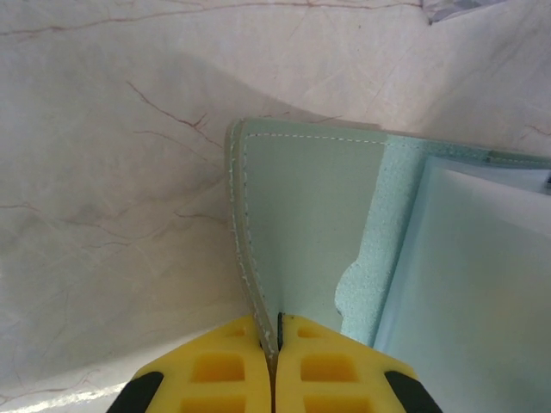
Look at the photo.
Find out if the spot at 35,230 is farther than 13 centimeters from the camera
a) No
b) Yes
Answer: a
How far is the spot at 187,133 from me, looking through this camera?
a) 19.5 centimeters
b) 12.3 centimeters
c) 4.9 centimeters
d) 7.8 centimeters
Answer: d
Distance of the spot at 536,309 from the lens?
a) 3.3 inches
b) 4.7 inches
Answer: a
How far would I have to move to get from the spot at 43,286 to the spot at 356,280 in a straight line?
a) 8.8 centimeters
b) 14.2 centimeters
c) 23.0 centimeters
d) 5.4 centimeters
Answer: a
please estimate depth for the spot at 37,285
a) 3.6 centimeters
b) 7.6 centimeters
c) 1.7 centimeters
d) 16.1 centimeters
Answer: b
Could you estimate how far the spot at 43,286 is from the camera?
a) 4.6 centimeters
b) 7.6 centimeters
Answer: b
